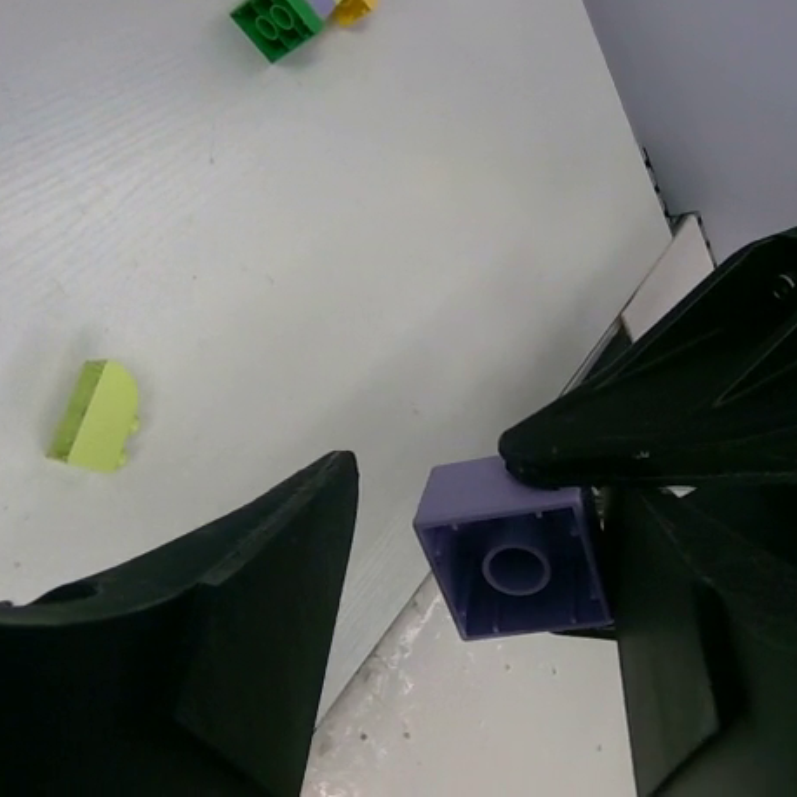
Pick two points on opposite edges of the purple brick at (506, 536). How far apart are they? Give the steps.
Physical size ≈ 3.6 cm
Opposite edges: (493, 458), (522, 632)
Size in the image = sqrt((522 - 493)^2 + (632 - 458)^2) = 176 px
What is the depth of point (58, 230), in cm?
30.4
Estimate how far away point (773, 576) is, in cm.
8.1
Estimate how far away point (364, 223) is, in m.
0.424
